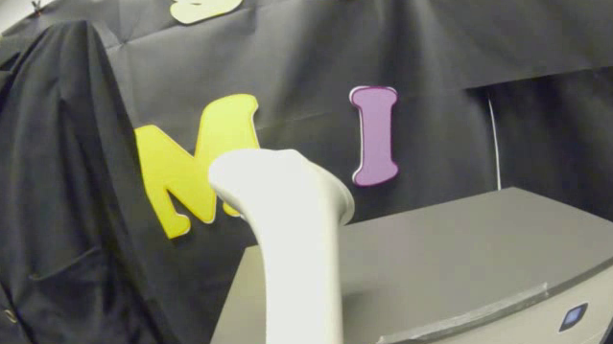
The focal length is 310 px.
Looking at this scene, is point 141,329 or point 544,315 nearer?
point 544,315

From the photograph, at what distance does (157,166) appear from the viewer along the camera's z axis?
0.654 meters

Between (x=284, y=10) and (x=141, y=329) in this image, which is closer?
(x=141, y=329)

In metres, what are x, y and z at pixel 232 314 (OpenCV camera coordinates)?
(-0.084, 0.177, 0.300)

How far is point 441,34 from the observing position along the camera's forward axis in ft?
2.290

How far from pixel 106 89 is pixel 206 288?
597 mm

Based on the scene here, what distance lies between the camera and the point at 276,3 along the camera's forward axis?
69.2cm

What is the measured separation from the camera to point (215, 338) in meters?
0.256

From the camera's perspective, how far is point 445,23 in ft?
2.227

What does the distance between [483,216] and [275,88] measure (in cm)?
54.5

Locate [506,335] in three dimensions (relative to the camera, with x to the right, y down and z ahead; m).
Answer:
(0.198, 0.169, 0.209)

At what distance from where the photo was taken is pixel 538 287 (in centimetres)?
20.8

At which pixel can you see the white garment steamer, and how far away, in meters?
(294, 304), 0.115 meters

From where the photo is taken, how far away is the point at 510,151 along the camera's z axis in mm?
679

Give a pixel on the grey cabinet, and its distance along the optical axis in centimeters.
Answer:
[456, 285], 25.5 centimeters

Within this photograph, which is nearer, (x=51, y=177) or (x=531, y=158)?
(x=51, y=177)

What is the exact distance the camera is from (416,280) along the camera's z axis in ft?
0.938

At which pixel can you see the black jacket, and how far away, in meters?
[62,217], 0.249 meters

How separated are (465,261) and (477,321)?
0.105 meters

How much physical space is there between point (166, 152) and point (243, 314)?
0.499 meters
